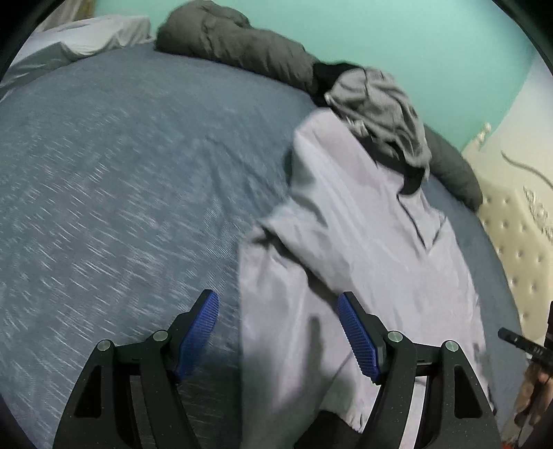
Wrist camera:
Query: the depth at the blue bed at [121, 193]? In centimetres, please. Digits only.
Result: 13.5
Query: Could you work out the distance between the lavender long-sleeved shirt at [373, 249] and the blue bed at [121, 193]? In centimetres, please. Digits only.
Result: 23.0
Query: The point at [319, 362] closer than the crumpled grey garment at [380, 100]?
Result: yep
Query: Depth to the lavender long-sleeved shirt at [373, 249], please. In centimetres, please. Digits only.
Result: 18.9
